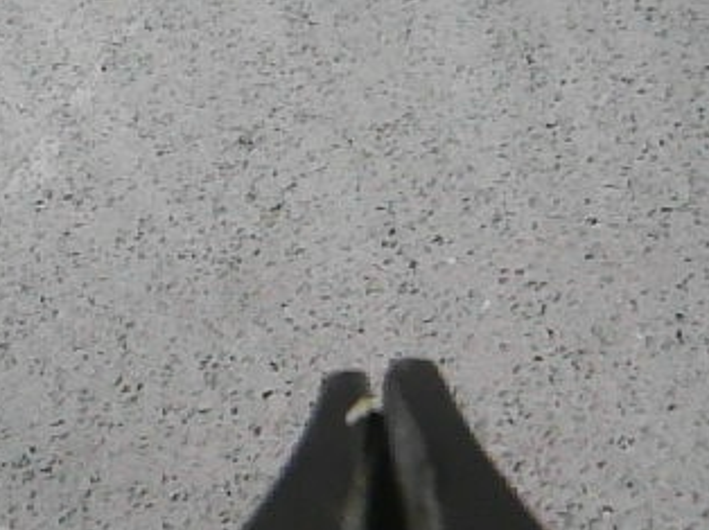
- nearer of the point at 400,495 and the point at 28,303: the point at 400,495
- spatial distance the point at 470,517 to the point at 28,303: 29.6 cm
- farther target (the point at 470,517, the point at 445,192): the point at 445,192
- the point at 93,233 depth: 37.0 cm
